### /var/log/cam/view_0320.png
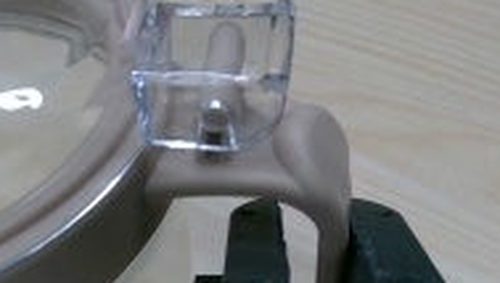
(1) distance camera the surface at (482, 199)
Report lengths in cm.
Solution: Approximately 19.1 cm
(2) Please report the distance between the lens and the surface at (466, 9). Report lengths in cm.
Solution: Approximately 27.0 cm
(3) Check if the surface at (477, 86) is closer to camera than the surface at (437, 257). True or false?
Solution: False
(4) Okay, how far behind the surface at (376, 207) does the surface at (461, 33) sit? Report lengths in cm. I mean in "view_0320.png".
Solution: Approximately 15.6 cm
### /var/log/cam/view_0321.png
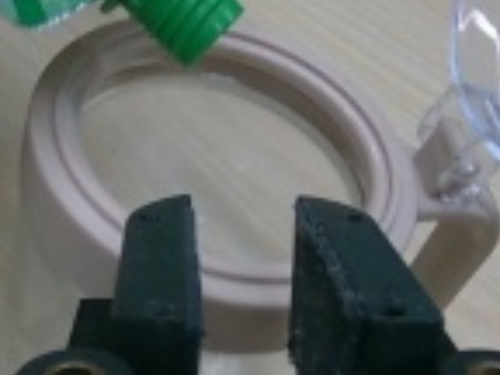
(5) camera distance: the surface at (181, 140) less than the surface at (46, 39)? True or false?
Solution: True
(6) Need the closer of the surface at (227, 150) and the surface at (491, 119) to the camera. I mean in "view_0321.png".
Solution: The surface at (491, 119)
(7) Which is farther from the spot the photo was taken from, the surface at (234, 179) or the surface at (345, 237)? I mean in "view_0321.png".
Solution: The surface at (234, 179)
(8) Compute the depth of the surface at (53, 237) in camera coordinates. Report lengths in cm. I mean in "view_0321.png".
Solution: Approximately 13.3 cm
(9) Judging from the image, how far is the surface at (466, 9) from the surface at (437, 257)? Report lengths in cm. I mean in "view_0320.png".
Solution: Approximately 14.2 cm
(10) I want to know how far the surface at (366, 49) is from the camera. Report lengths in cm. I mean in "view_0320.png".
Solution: Approximately 24.7 cm
